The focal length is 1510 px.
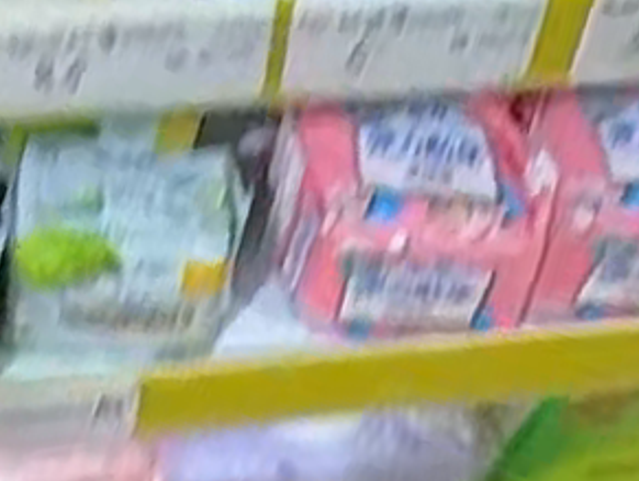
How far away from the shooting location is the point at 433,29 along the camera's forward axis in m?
0.506

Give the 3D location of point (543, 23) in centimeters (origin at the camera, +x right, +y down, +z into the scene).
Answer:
(7.4, -7.2, 51.0)

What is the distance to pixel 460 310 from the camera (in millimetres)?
708

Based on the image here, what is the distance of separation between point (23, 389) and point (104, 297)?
63 mm

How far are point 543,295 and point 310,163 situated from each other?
132 millimetres

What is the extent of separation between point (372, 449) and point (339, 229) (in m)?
0.170

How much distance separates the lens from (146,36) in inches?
18.45

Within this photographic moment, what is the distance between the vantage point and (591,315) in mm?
756

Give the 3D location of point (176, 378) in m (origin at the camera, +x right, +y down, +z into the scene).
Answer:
(-0.064, 0.062, 0.679)

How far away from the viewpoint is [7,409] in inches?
26.20

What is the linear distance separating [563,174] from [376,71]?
0.673ft

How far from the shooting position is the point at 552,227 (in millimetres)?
686

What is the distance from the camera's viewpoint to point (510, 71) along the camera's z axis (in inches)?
20.67

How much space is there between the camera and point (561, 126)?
70.2 centimetres

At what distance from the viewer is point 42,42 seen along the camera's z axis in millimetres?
460

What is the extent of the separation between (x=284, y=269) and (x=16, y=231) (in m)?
0.144

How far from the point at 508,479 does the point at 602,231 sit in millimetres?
257

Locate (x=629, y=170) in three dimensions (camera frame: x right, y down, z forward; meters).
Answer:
(0.140, -0.032, 0.707)
